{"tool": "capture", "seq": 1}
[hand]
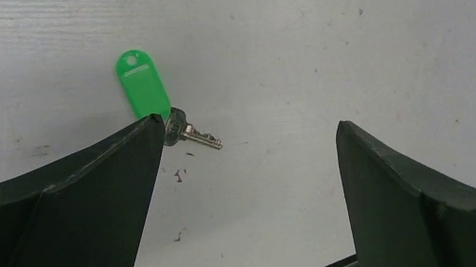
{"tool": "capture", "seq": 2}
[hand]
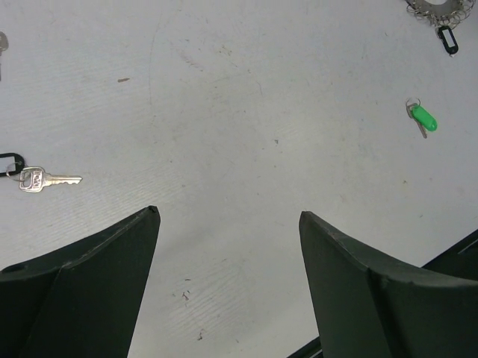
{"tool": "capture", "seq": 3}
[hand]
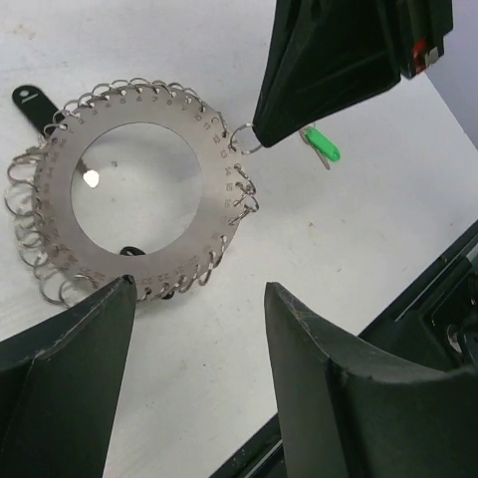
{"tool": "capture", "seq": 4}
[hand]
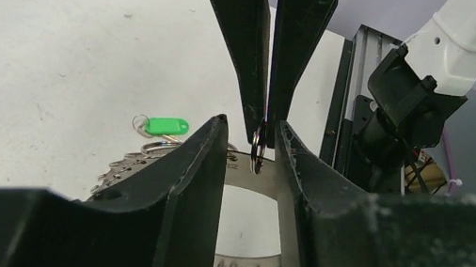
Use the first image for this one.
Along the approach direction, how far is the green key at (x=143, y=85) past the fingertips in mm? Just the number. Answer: 60
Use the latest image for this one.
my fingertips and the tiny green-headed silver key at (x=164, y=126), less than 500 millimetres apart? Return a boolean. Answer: true
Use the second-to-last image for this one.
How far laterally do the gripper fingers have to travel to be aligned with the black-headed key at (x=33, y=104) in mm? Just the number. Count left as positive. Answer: +126
